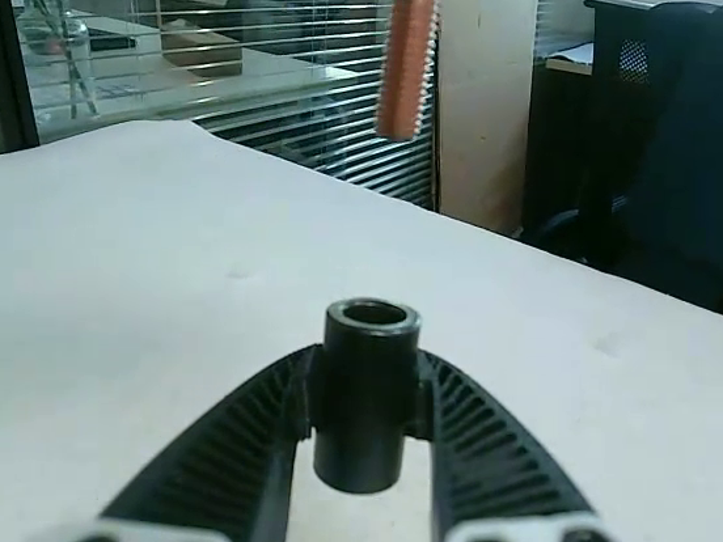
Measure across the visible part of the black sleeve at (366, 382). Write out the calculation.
Real size ≈ 4.1 cm
Opposite edges: (347, 491), (382, 300)
Apparent size = √((382 - 347)² + (491 - 300)²) = 194 px
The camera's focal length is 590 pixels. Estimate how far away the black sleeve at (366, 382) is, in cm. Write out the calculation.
Distance from the camera = focal length × real size / apparent size = 590 × 4.1 / 194 = 12.5 cm
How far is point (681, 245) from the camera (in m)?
0.683
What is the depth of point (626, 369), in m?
0.346
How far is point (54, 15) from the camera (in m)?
0.767
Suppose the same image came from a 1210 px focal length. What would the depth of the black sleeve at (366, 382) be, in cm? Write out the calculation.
Distance from the camera = focal length × real size / apparent size = 1210 × 4.1 / 194 = 25.6 cm
